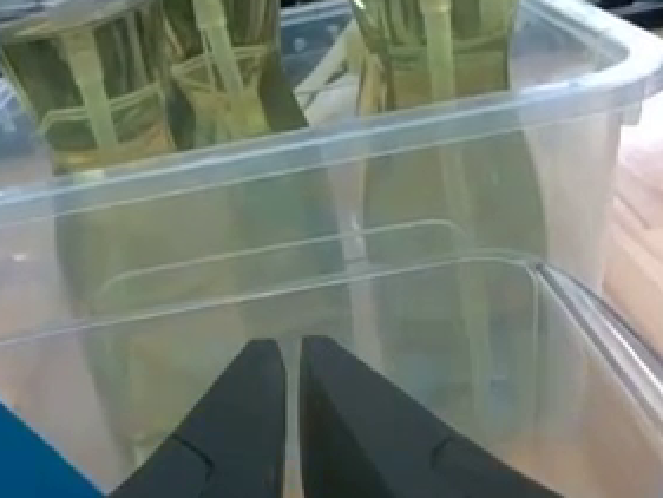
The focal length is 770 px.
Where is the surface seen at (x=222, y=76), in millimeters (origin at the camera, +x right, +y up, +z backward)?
(-41, 64, -282)

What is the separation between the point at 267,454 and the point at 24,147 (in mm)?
312

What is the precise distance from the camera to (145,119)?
0.835 feet

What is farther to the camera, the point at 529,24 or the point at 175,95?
the point at 529,24

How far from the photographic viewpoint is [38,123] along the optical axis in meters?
0.246

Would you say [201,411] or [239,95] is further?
[239,95]

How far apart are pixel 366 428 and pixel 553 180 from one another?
184 mm

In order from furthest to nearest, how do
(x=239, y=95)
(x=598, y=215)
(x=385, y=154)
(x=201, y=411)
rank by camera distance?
(x=239, y=95) > (x=598, y=215) > (x=385, y=154) > (x=201, y=411)

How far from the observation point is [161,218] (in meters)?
0.233

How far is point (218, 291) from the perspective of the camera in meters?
0.253

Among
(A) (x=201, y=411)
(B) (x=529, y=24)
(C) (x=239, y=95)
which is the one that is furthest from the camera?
(B) (x=529, y=24)

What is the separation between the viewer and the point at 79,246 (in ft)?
0.771

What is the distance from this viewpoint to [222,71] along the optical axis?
28.2cm

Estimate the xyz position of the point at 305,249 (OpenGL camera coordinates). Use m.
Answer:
(-0.009, 0.000, -0.247)

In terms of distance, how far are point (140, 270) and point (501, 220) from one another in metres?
0.116

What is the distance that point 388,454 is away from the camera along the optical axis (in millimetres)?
72

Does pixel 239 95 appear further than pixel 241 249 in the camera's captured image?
Yes

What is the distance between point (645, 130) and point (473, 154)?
1.188ft

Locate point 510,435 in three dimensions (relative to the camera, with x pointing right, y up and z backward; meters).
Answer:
(0.068, -0.073, -0.312)

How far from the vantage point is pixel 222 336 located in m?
0.263

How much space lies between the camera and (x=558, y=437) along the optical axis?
0.312 metres

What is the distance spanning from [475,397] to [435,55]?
128 millimetres
